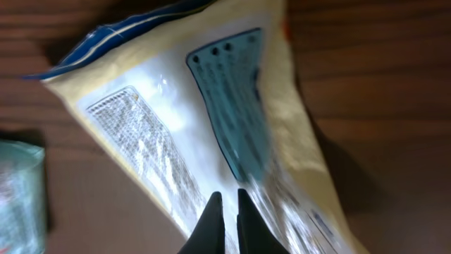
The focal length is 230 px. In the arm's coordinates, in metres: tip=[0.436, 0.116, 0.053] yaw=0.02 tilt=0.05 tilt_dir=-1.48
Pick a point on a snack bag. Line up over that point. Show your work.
Snack bag: pixel (184, 101)
Where the gripper would land: (223, 139)
Offset right in the image ≈ -0.022 m
Offset up in the image ≈ 0.025 m
Image right, in the arm's axes = (cos(yaw), sin(yaw)) = (cos(0.02), sin(0.02)) = (1.000, 0.020)
Image up, in the arm's axes = (-sin(yaw), cos(yaw)) = (-0.020, 1.000)
Move = offset right × image right + offset up × image up = -0.022 × (1.000, 0.020) + 0.025 × (-0.020, 1.000) = (-0.022, 0.025) m
New position = tip + move = (0.436, 0.116) + (-0.022, 0.025) = (0.414, 0.141) m
Distance to move = √((-0.022)² + 0.025²) = 0.033 m
Already lined up (within 0.02 m)? 0.033 ≥ 0.02, so no
